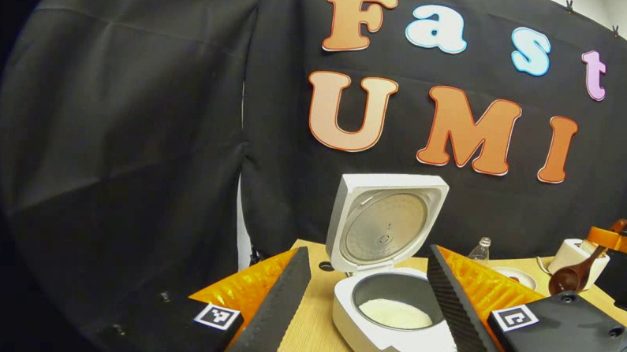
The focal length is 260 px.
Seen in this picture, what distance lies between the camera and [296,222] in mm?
1108

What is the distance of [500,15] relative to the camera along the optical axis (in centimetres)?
56.7

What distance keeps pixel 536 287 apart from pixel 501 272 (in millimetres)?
157

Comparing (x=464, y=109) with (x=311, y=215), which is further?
(x=311, y=215)

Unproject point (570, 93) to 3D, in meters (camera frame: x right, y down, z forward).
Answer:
(0.987, -0.346, 0.540)

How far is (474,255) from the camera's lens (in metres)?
0.538

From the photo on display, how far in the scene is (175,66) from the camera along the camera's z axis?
59.2cm

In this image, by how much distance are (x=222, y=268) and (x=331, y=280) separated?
1.817 feet

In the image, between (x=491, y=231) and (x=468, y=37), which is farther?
(x=491, y=231)

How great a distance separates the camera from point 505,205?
74.4 centimetres

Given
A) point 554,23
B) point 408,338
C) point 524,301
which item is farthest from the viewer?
point 554,23

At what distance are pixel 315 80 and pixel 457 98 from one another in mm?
519

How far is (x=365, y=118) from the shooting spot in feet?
2.762

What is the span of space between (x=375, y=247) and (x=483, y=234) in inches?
24.22

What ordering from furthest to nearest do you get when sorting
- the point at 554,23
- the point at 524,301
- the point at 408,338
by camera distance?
the point at 554,23 > the point at 408,338 > the point at 524,301

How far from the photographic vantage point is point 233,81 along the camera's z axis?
87.2 cm

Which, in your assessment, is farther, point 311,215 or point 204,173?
point 311,215

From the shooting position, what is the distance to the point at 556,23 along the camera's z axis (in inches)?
18.39

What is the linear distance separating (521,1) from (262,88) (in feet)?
3.879

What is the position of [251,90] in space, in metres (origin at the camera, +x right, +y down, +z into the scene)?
(-0.264, -0.375, 0.942)

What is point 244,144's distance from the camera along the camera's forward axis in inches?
40.15

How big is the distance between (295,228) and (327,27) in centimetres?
96.8

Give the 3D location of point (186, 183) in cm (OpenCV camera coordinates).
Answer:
(-42.2, 3.7, 75.8)
